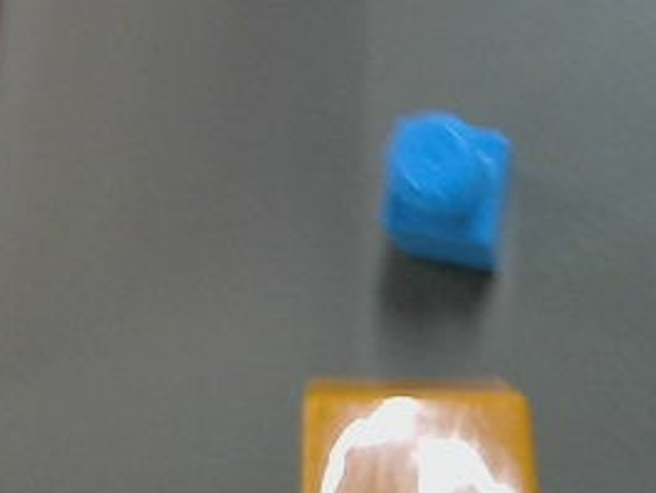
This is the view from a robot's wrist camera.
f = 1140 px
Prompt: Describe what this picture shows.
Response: A blurry close view of a small blue brick with a round stud on a plain grey surface, with a shiny orange block-like object partly in view at the bottom edge.

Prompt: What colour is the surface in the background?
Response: grey

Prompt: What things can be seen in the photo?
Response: a blue toy brick, an orange block-like object, a grey surface

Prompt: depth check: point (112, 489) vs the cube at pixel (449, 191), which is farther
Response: point (112, 489)

